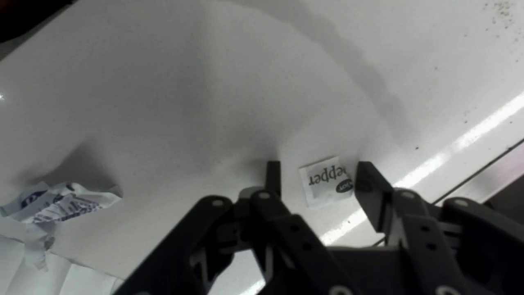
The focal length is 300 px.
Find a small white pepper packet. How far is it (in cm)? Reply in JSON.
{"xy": [325, 184], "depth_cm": 17.1}
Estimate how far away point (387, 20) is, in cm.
16.0
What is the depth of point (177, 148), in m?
0.163
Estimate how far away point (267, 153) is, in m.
0.166
